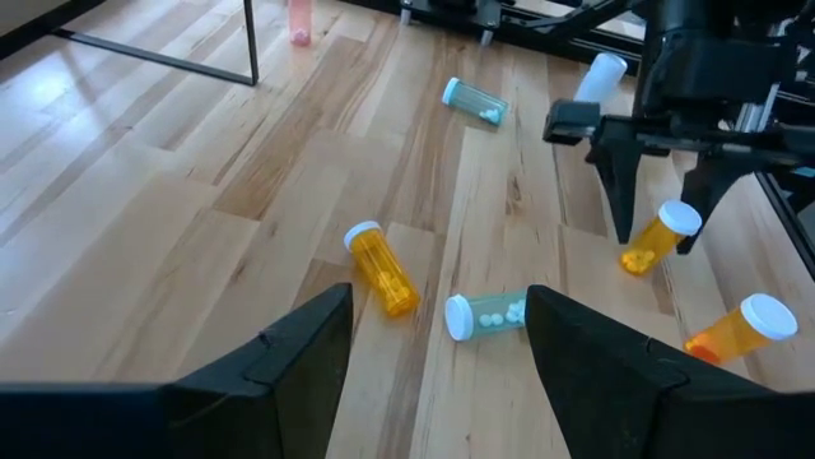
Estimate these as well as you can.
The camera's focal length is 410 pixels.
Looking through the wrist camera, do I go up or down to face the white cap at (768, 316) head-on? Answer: down
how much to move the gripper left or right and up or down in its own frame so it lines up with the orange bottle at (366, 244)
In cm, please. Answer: left by 4.0 and down by 4.5
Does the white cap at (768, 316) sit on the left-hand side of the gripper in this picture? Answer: Nope.
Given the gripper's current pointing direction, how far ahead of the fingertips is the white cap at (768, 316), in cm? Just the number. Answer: 10.9
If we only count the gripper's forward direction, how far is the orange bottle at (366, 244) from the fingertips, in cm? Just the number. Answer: 15.9
